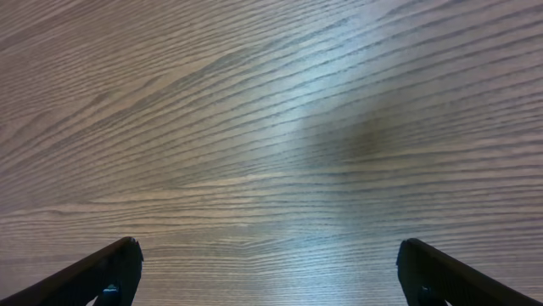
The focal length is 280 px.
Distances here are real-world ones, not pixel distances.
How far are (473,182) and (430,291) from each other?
0.195m

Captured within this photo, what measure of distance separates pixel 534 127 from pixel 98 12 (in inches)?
16.13

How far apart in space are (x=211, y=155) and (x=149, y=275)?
192mm

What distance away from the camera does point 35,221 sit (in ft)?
1.265

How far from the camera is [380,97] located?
0.764 feet

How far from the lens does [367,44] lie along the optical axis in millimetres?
227

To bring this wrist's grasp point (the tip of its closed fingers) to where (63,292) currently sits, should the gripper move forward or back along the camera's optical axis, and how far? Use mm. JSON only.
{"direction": "back", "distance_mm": 34}

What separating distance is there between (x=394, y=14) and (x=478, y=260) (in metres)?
0.224

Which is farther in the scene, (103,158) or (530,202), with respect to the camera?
(103,158)

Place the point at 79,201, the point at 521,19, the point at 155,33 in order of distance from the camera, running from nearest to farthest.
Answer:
the point at 521,19
the point at 155,33
the point at 79,201

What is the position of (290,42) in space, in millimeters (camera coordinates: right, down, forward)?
(19, -97, 242)

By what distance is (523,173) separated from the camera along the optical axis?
217 millimetres

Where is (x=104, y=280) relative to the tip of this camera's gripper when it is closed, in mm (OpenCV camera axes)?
(-45, 1, -20)

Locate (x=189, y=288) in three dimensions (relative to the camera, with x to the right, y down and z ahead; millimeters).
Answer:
(-98, 169, 338)

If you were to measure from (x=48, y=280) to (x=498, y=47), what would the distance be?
0.284m

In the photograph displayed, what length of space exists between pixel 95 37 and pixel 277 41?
20.2cm

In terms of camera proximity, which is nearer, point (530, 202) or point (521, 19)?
point (521, 19)

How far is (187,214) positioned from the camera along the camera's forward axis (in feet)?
1.028

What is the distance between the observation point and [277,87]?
25.4cm

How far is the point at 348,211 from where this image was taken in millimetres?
263

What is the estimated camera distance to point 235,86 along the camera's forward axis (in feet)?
0.868

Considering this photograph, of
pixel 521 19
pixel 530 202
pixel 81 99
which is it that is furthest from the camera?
pixel 81 99

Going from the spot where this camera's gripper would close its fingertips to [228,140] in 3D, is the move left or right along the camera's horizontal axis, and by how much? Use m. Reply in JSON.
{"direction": "left", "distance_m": 0.041}

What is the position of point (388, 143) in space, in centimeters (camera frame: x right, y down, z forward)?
(10.4, -0.7, 23.9)

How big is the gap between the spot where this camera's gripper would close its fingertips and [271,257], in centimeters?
21.6

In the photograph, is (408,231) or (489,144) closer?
(489,144)

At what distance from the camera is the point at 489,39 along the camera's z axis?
20.4 cm
